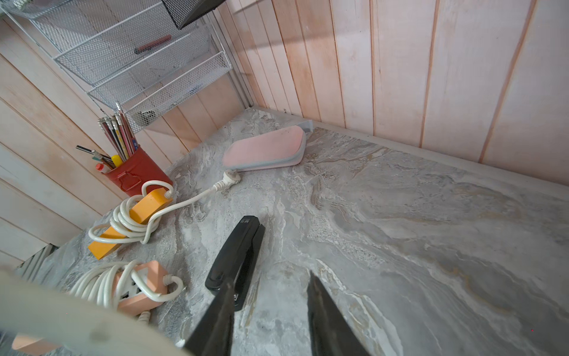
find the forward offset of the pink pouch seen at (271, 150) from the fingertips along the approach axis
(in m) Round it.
About 0.28 metres
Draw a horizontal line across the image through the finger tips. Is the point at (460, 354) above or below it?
Below
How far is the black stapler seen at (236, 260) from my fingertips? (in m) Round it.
About 0.14 metres
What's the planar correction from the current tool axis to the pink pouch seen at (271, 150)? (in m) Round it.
Left by 0.01 metres / down by 0.04 metres
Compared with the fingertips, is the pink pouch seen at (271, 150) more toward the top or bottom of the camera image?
Top
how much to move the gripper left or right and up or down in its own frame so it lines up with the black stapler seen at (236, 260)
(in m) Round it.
Left by 0.04 metres / down by 0.09 metres
